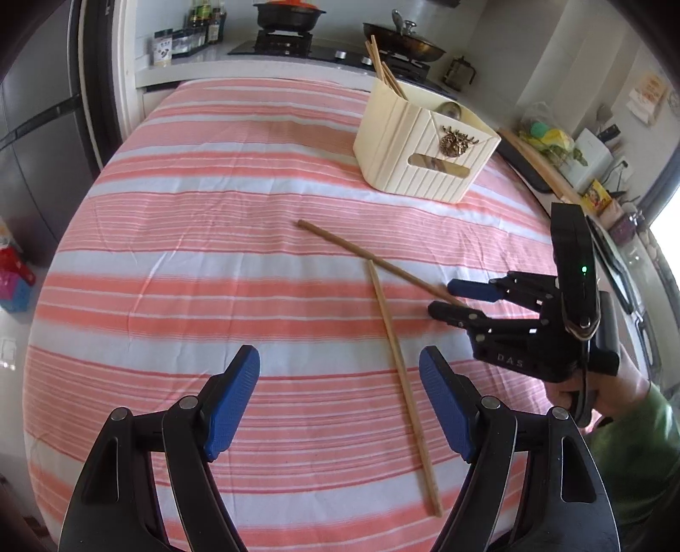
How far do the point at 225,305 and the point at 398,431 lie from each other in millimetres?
164

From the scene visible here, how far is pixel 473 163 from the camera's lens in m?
0.290

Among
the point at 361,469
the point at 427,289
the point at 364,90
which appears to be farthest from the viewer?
the point at 364,90

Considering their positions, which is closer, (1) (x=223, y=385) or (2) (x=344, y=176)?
(1) (x=223, y=385)

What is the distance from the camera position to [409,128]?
0.246m

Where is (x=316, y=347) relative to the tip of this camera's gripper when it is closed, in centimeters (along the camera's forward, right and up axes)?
(6.3, -1.6, -1.5)

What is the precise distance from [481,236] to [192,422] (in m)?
0.381

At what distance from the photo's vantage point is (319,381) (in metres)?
0.180

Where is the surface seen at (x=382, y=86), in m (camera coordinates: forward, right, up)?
(0.259, 0.056, 0.244)

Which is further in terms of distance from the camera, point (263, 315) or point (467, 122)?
point (467, 122)

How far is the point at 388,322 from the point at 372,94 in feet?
0.969

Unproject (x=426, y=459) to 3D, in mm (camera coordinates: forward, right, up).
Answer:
(159, 68, -136)

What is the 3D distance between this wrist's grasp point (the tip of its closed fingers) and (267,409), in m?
0.076

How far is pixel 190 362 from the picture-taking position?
0.161m

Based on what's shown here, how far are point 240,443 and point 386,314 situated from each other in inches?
6.13

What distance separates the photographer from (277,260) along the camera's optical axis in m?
0.227

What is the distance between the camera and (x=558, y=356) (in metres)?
0.121

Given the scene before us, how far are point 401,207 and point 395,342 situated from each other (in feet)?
0.581

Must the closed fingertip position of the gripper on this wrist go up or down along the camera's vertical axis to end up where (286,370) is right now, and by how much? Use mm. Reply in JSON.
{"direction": "down", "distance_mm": 29}

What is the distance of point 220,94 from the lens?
0.409m

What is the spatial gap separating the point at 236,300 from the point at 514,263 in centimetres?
36.7

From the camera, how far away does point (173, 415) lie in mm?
63

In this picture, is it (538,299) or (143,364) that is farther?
(538,299)

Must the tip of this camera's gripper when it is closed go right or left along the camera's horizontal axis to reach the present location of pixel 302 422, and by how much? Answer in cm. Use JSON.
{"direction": "left", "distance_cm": 2.4}

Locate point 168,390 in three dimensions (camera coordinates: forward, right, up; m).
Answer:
(0.145, -0.119, -0.077)

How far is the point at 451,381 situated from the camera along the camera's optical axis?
8.6 cm

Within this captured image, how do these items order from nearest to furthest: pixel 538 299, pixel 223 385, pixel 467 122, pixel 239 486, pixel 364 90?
pixel 223 385, pixel 239 486, pixel 538 299, pixel 467 122, pixel 364 90
